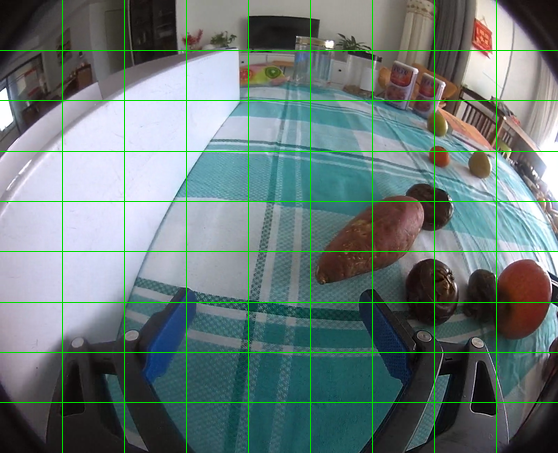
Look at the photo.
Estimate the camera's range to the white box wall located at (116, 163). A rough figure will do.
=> 9cm
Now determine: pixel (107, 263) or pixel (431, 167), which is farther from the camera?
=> pixel (431, 167)
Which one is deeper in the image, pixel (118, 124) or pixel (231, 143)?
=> pixel (231, 143)
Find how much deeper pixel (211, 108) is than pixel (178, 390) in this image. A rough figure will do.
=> 13cm
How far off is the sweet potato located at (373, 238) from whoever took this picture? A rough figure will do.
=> 11cm
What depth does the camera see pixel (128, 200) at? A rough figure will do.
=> 11cm
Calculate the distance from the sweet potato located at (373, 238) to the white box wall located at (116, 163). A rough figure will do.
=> 15cm
